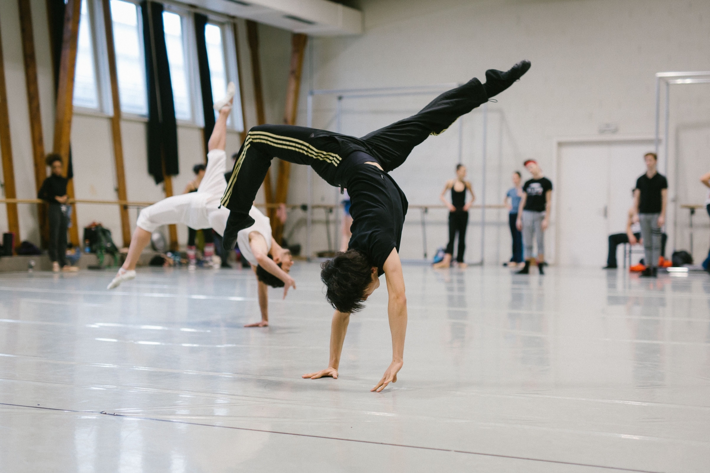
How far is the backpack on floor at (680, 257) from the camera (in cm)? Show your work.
Edge pixels: (671, 258), (692, 258)
True size ~ 34.3 cm
Size in pixels = 692 - 671 = 21 px
Focal length ~ 650 px
Distance from the camera = focal length * true size / size in pixels = 650 * 34.3 / 21 = 1061.7 cm
